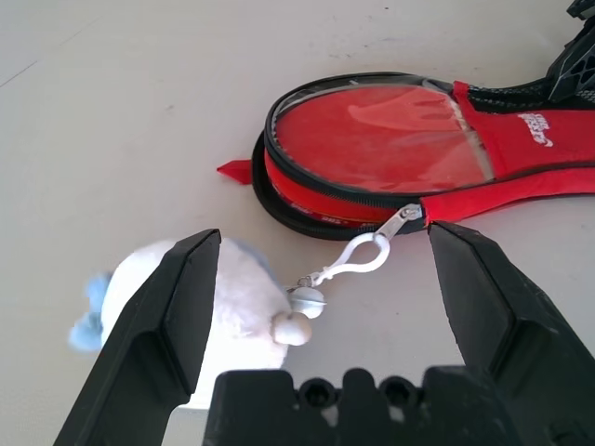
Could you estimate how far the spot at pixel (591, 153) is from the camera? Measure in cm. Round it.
26cm or so.

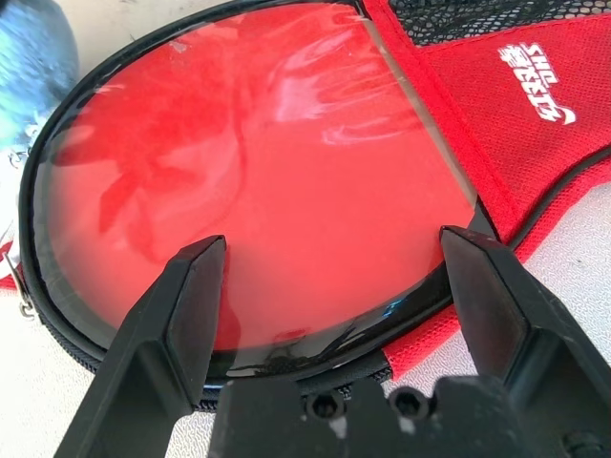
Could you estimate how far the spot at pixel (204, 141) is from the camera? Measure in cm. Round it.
17cm or so.

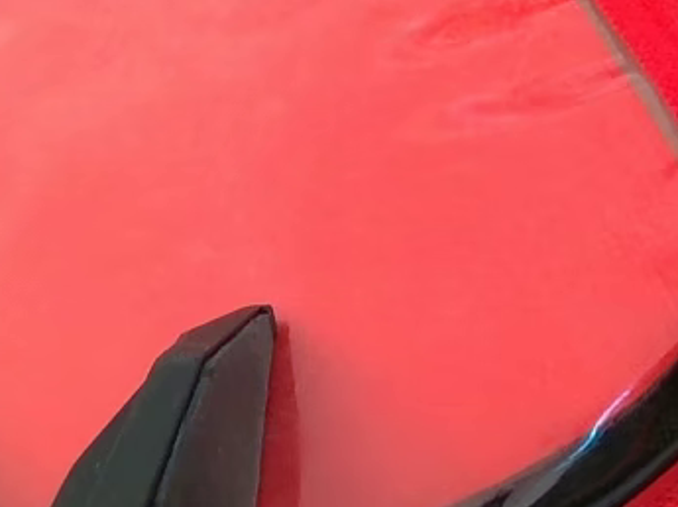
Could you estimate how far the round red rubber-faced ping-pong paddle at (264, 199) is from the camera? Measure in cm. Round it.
15cm or so.

